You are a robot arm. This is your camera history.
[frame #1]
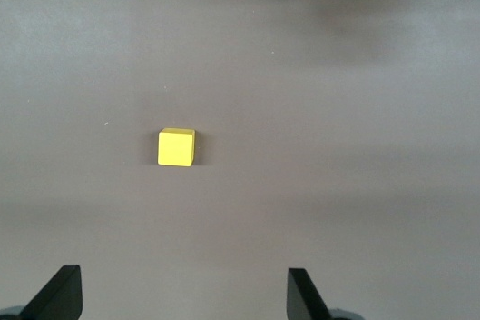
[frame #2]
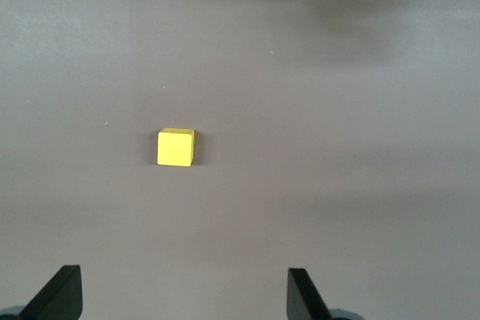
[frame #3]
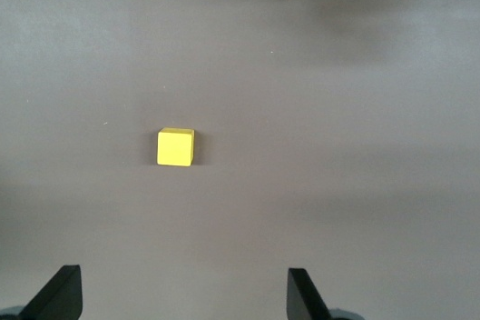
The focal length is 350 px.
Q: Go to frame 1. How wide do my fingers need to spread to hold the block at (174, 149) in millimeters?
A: 55
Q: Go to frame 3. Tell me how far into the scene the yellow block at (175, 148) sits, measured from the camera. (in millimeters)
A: 517
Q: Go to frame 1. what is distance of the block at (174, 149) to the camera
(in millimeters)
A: 516
